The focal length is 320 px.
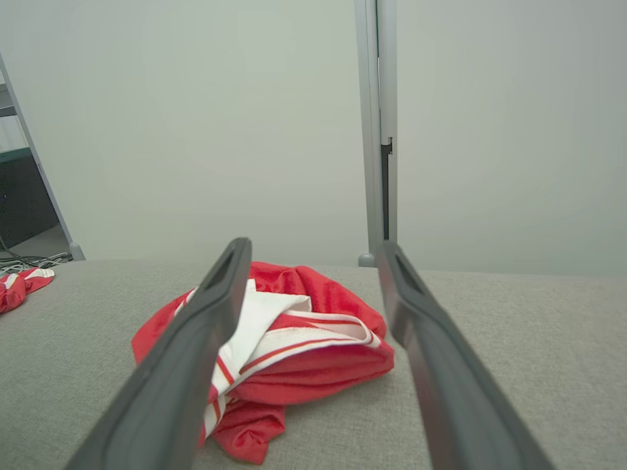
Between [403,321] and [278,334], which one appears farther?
[278,334]

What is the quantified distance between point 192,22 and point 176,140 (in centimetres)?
25.2

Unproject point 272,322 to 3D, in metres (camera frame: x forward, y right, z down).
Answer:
(0.223, -0.029, 0.060)

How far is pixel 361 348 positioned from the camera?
0.216 m

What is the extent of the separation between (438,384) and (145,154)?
2.922 feet

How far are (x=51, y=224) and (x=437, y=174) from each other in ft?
7.222

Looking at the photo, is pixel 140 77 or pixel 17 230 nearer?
pixel 140 77

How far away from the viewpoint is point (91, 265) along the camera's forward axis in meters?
0.574

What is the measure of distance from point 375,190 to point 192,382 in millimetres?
631

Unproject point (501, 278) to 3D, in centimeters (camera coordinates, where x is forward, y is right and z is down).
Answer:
(39.7, 23.6, 5.5)

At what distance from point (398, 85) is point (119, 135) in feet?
2.231

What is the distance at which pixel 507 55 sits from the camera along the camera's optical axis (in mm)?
499

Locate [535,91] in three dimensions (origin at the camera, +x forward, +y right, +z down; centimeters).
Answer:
(50.7, 36.4, -23.7)

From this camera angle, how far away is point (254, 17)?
592 mm

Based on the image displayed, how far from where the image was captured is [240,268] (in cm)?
9.1

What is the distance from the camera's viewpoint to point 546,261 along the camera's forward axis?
61.3 centimetres

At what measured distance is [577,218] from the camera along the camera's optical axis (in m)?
0.565

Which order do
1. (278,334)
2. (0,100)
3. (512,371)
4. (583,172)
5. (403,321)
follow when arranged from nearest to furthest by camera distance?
1. (403,321)
2. (278,334)
3. (512,371)
4. (583,172)
5. (0,100)

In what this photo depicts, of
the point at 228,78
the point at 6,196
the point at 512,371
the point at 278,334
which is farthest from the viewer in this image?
the point at 6,196

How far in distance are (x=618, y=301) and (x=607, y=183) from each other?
32.1 centimetres

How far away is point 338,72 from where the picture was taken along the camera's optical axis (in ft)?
1.929

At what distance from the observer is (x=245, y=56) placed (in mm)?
627
